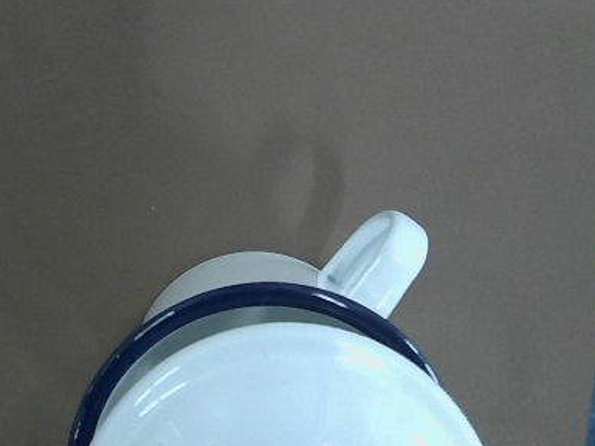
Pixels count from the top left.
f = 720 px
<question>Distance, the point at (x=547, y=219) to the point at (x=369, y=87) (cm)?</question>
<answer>9.1 centimetres</answer>
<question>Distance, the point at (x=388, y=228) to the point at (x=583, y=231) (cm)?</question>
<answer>10.2 centimetres</answer>
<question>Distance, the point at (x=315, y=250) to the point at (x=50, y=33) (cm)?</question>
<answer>13.7 centimetres</answer>
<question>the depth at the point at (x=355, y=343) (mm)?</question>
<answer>174 millimetres</answer>
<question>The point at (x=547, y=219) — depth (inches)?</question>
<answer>12.0 inches</answer>
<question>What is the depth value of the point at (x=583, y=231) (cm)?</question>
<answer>30.6 centimetres</answer>
